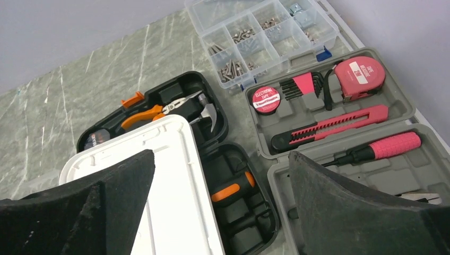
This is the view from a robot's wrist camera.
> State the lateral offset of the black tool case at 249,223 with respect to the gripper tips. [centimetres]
right: 3.1
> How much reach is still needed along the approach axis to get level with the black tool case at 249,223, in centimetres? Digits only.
1.0
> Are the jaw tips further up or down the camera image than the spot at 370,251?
up
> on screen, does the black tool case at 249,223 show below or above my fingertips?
below
